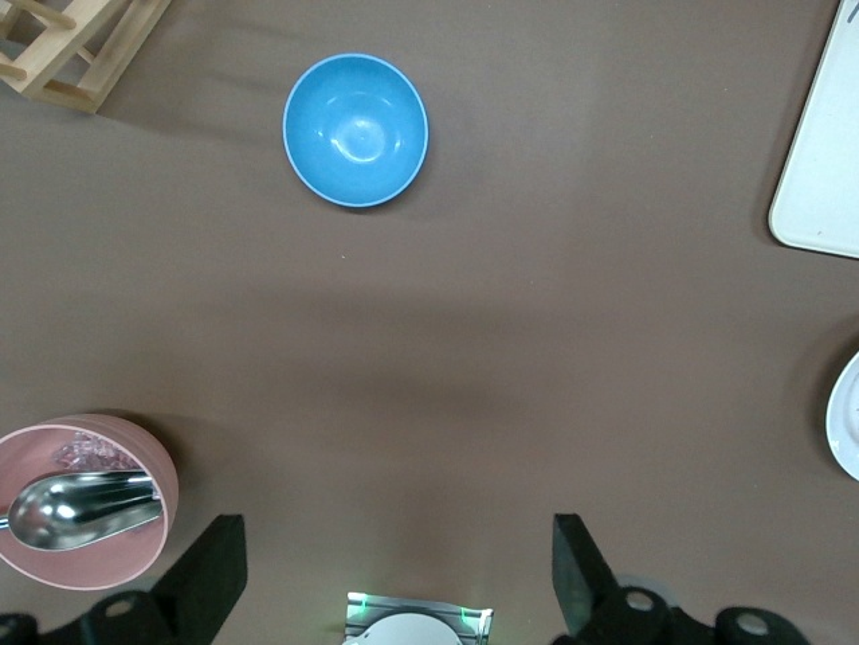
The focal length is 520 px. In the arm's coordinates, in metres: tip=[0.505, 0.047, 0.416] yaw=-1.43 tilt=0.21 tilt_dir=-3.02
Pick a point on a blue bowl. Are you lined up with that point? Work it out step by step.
Blue bowl: at (356, 131)
Where the gripper would land: (425, 271)
Gap right in the picture ≈ -0.065 m
Gap up in the picture ≈ 0.145 m
Picture right, in the arm's axes = (cos(yaw), sin(yaw)) = (cos(-1.43), sin(-1.43)) = (0.140, -0.990)
Picture up, in the arm's axes = (-sin(yaw), cos(yaw)) = (0.990, 0.140)
Move = gap right × picture right + gap up × picture up = -0.065 × (0.140, -0.990) + 0.145 × (0.990, 0.140) = (0.134, 0.085) m
Goal = tip + move = (0.505, 0.047) + (0.134, 0.085) = (0.639, 0.132) m
Length of the move = √(0.134² + 0.085²) = 0.159 m
Lined up (within 0.02 m)? 0.159 ≥ 0.02, so no
